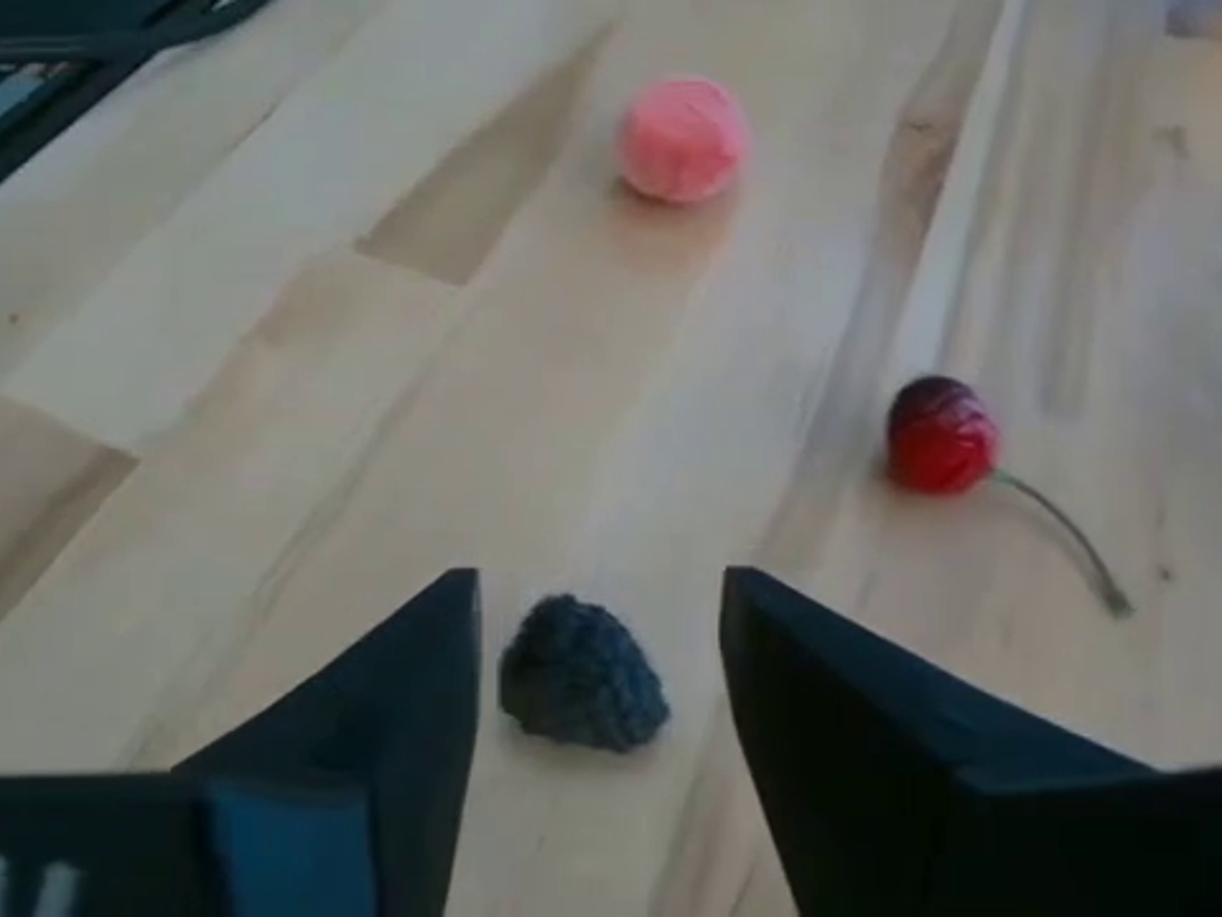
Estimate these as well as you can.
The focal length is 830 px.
Is the cherry at 938,436 closer to the image's left edge than to its right edge?
A. yes B. no
B.
When the wrist drifts left in the image from above the cherry at 938,436, is it going away from or toward the pink ball?
A. toward B. away from
A.
